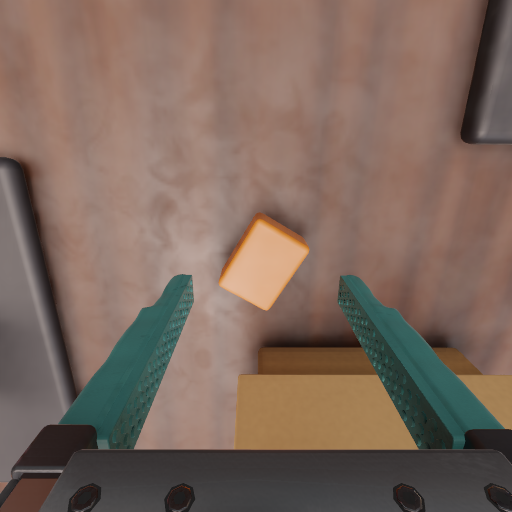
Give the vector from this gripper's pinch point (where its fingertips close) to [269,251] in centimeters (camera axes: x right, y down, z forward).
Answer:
(0.4, -2.1, 4.3)

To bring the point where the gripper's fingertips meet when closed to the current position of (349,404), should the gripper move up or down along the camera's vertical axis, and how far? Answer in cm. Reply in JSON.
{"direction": "down", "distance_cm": 7.9}

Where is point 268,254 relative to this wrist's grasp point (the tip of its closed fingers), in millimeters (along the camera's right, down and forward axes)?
(3, -19, 44)

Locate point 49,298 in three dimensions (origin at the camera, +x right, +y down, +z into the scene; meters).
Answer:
(-0.168, 0.035, 0.243)

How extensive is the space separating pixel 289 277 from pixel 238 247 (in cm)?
4.3

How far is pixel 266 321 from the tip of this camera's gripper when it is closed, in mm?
104

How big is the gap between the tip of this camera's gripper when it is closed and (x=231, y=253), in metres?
0.08

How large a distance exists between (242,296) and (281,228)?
0.06m

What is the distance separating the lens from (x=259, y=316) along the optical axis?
0.26 meters

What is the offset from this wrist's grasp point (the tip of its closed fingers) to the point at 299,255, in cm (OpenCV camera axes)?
(2.5, -1.9, 4.4)

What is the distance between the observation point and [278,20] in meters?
0.19

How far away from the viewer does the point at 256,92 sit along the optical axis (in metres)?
0.20

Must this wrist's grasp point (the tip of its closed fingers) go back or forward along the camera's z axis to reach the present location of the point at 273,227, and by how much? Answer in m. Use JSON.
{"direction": "forward", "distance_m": 0.039}

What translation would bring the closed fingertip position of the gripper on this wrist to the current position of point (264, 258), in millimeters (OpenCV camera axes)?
(0, -16, 45)

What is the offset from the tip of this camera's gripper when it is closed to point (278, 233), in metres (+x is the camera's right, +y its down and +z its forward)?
(0.010, -0.034, 0.039)

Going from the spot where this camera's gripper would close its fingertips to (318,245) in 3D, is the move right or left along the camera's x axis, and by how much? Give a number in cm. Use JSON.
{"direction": "right", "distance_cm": 4.5}

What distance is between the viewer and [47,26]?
0.628 feet

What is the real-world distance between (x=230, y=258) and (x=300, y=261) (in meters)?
0.05

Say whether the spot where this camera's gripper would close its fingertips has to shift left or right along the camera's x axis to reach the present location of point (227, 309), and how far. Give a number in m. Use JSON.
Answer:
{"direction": "left", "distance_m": 0.030}

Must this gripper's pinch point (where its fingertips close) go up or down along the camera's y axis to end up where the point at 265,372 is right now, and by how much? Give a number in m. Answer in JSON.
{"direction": "down", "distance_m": 0.074}
